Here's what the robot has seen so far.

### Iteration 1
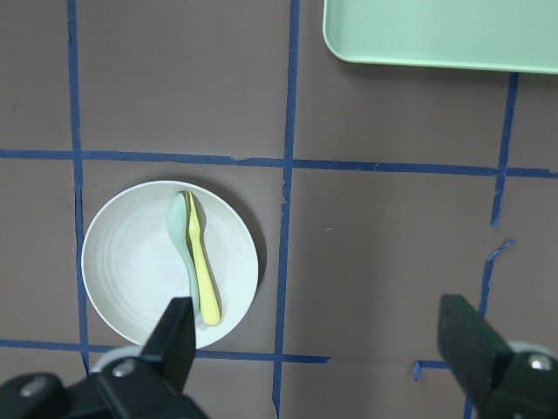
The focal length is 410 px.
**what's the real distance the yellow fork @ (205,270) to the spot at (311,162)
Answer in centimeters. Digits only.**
17.4

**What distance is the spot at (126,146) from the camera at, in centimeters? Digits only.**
46.2

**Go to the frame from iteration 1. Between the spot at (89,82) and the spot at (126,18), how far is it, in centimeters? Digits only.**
8.0

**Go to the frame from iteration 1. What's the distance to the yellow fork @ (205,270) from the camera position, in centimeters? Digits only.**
47.2


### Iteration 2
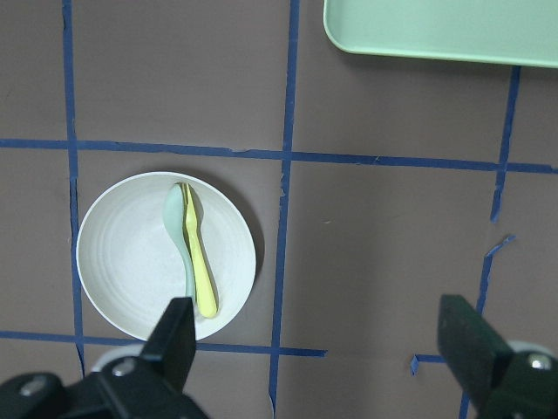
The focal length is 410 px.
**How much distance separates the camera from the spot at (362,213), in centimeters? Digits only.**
46.5

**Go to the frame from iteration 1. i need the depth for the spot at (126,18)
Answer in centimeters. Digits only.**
43.7

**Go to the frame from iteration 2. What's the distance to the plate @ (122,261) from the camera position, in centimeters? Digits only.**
48.0

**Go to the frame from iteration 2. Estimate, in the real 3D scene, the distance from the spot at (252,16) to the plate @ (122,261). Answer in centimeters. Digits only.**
31.1

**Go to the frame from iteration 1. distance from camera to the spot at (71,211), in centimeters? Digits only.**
47.8

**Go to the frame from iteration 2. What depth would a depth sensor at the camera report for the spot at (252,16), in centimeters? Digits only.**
42.7

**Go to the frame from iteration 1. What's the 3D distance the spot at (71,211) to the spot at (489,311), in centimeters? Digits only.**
50.7

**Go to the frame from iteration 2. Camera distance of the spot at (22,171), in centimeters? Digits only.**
46.3

